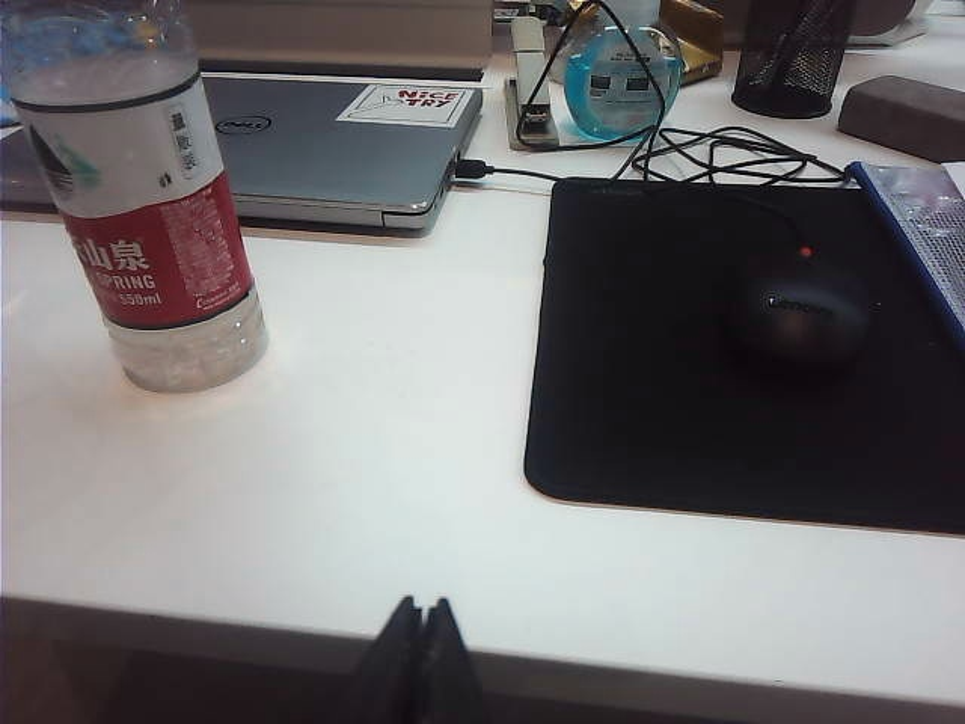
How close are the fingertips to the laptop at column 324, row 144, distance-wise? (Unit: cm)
It's 43.9 cm.

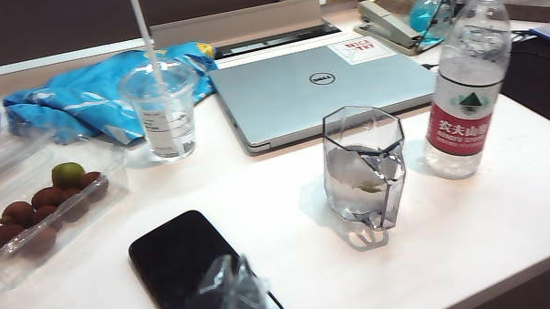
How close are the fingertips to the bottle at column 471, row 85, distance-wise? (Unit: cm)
It's 39.0 cm.

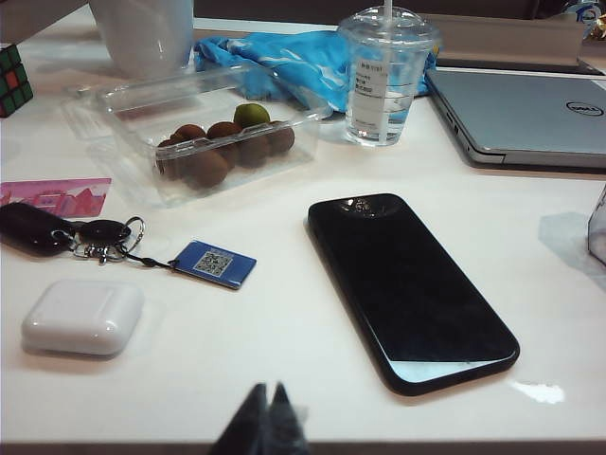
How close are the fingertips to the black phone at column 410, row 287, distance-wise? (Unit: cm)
It's 19.0 cm.

